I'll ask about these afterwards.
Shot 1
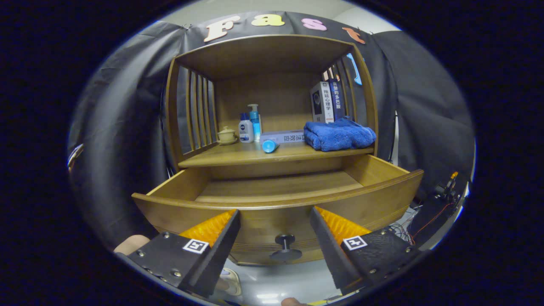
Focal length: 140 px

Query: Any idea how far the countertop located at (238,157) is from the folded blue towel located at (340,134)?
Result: about 24.9 cm
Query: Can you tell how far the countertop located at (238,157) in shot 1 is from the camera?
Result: about 33.2 cm
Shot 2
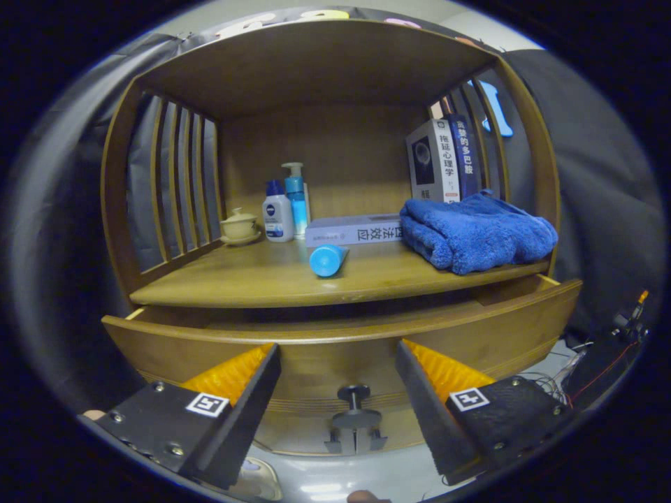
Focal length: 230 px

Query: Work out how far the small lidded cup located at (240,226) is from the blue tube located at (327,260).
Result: about 28.5 cm
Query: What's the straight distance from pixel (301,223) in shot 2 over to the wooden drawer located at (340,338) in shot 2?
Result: about 35.4 cm
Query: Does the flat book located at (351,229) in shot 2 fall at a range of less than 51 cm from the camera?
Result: yes
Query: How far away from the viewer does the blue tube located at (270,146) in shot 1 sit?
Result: about 33.5 cm
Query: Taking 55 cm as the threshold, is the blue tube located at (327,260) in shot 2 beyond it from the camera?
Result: no
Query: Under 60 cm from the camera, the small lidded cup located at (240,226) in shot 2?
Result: yes
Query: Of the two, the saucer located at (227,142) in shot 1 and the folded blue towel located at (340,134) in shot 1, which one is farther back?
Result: the saucer
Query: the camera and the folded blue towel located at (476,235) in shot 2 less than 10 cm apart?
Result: no
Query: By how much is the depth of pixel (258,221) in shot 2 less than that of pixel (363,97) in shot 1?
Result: 12.5 cm
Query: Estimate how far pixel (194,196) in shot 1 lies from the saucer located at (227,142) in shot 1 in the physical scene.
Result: about 29.7 cm
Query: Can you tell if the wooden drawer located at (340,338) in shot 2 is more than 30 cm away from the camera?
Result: no
